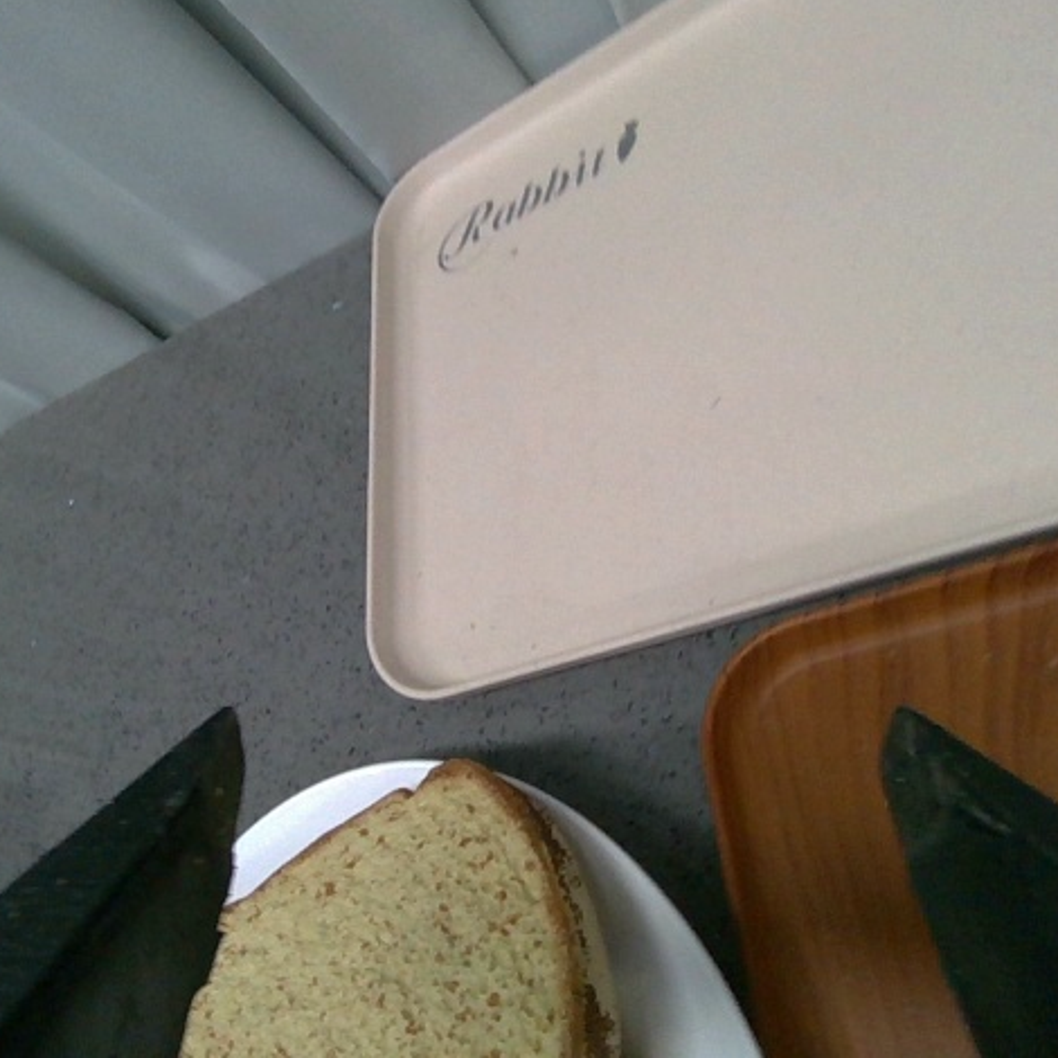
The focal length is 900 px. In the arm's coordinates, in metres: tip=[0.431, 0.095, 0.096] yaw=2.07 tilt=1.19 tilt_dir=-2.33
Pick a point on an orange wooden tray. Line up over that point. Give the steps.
Orange wooden tray: pixel (1047, 651)
Where the gripper would land: (908, 911)
Error right in the picture ≈ 0.044 m
Error up in the picture ≈ 0.051 m
Picture right, in the arm's axes = (cos(yaw), sin(yaw)) = (cos(2.07), sin(2.07)) = (-0.479, 0.878)
Picture up, in the arm's axes = (-sin(yaw), cos(yaw)) = (-0.878, -0.479)
Move = error right × picture right + error up × picture up = 0.044 × (-0.479, 0.878) + 0.051 × (-0.878, -0.479) = (-0.066, 0.014) m
New position = tip + move = (0.431, 0.095) + (-0.066, 0.014) = (0.365, 0.109) m
Distance to move = √((-0.066)² + 0.014²) = 0.067 m
Lined up before the move (within 0.02 m)? 0.067 ≥ 0.02, so no
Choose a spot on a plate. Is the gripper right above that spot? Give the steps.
Plate: pixel (678, 1007)
Where the gripper would land: (908, 911)
Error right in the picture ≈ -0.045 m
Error up in the picture ≈ -0.020 m
Picture right, in the arm's axes = (cos(yaw), sin(yaw)) = (cos(2.07), sin(2.07)) = (-0.479, 0.878)
Picture up, in the arm's axes = (-sin(yaw), cos(yaw)) = (-0.878, -0.479)
Move = error right × picture right + error up × picture up = -0.045 × (-0.479, 0.878) + (-0.020) × (-0.878, -0.479) = (0.039, -0.030) m
New position = tip + move = (0.431, 0.095) + (0.039, -0.030) = (0.470, 0.065) m
Distance to move = √(0.039² + (-0.030)²) = 0.049 m
Lined up (within 0.02 m)? 0.049 ≥ 0.02, so no
